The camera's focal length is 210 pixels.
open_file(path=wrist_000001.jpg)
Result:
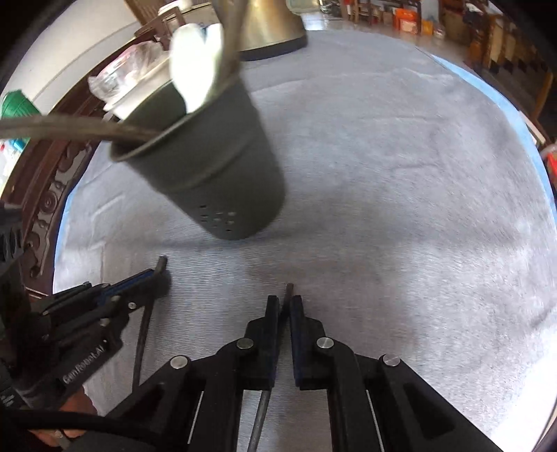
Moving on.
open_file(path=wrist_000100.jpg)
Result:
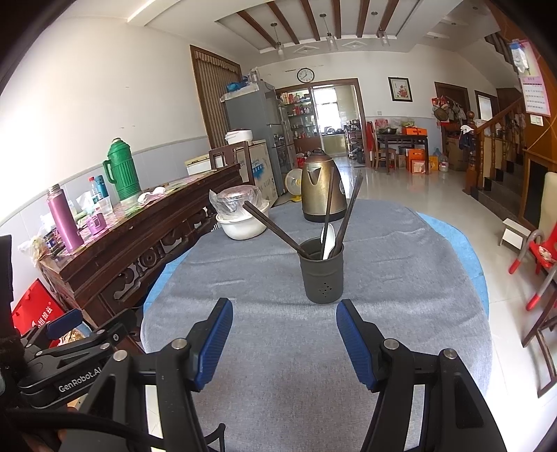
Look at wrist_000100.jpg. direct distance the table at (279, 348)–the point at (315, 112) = 481.0 cm
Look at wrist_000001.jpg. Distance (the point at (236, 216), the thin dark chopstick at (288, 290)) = 5.3 cm
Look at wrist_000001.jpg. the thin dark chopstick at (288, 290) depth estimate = 12.5 cm
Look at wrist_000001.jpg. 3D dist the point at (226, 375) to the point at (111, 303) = 9.2 cm
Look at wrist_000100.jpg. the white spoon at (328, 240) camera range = 37.3 cm
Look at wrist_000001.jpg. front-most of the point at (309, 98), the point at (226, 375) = the point at (226, 375)
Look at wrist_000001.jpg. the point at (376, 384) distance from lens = 6.2 cm
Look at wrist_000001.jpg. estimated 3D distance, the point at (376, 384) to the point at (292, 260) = 8.6 cm
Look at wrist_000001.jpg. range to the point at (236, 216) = 12.4 cm
